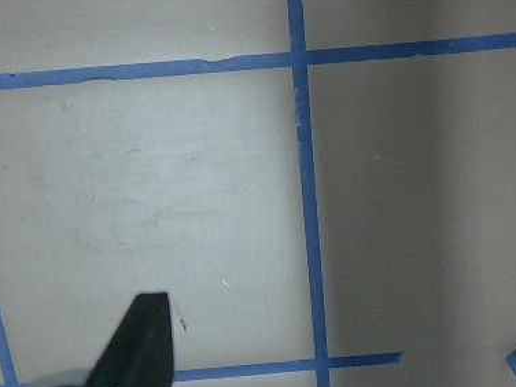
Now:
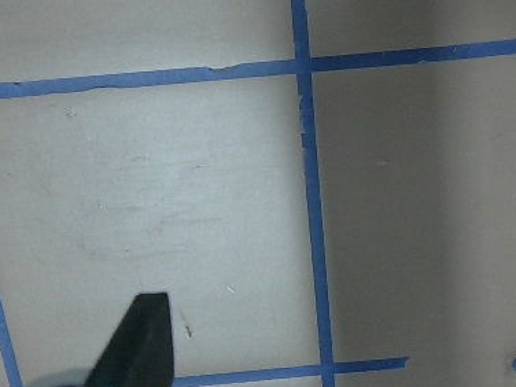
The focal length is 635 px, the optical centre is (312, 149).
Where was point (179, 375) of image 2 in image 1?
[176, 373]
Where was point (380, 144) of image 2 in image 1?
[376, 138]
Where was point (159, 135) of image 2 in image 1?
[155, 127]
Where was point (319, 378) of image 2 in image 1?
[313, 372]
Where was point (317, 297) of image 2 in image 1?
[312, 291]
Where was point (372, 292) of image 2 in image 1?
[367, 287]
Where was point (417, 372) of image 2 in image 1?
[412, 367]
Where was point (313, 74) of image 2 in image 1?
[309, 67]
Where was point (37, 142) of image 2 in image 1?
[32, 133]
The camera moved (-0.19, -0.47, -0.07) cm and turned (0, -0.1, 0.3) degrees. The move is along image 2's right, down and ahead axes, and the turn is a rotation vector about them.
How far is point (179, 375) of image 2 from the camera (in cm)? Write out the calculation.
In image 1: (176, 373)
Lens distortion: small
Without the rotation = (176, 373) rotated by (0, 0.1, -0.3) degrees = (178, 374)
Parallax in x = 178 − 179 = -1 px, too small to triangulate
Estimated depth ≈ 47.8 cm
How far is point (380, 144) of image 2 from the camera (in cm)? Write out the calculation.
In image 1: (376, 138)
Lens distortion: small
Without the rotation = (376, 138) rotated by (0, 0.1, -0.3) degrees = (377, 138)
Parallax in y = 138 − 144 = -6 px, too small to triangulate
Estimated depth ≈ 43.6 cm
